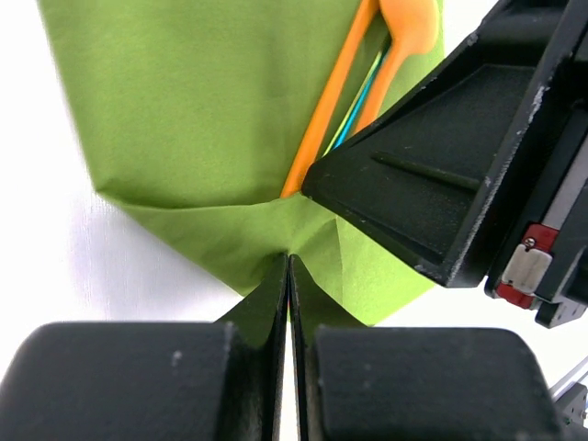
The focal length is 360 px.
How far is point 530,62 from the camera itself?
0.097 meters

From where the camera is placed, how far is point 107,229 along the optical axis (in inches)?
4.67

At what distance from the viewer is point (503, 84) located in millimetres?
103

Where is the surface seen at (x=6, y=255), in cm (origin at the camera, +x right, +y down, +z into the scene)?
(-8.5, 1.1, 10.4)

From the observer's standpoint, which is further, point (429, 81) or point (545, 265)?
point (429, 81)

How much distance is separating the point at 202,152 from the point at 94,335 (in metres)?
0.104

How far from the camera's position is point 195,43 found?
0.417ft

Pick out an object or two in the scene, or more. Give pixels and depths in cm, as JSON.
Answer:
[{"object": "limp olive-green paper napkin", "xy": [202, 101], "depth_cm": 13.0}]

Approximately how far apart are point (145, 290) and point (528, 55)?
139mm

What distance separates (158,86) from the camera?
12.2 centimetres

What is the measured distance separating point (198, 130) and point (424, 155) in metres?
0.079

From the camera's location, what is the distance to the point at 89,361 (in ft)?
0.103

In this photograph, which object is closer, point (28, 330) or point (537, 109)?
point (537, 109)

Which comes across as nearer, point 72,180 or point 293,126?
point 72,180

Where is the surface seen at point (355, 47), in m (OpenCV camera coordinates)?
(0.026, -0.078, 0.165)

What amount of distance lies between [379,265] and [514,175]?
0.109 meters

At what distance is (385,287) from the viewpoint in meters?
0.198

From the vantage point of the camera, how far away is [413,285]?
0.706 feet
